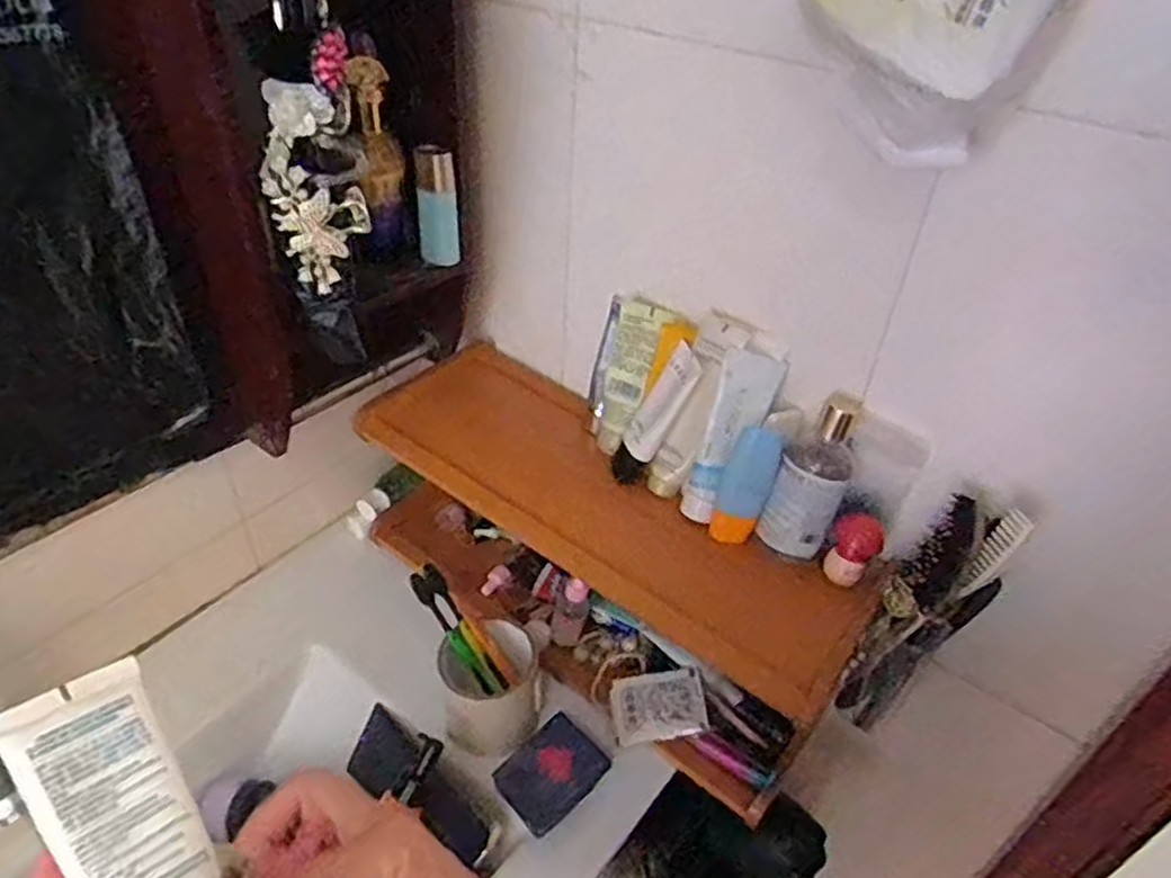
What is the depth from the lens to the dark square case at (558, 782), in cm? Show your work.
Opposite edges: (514, 811), (591, 737)
Actual size across the line of sight ≈ 9.2 cm
Size in the image = sqrt((591 - 514)^2 + (811 - 737)^2) = 107 px
Focal length ≈ 770 px
Depth = focal length * actual size / size in the image = 770 * 9.2 / 107 = 66.2 cm
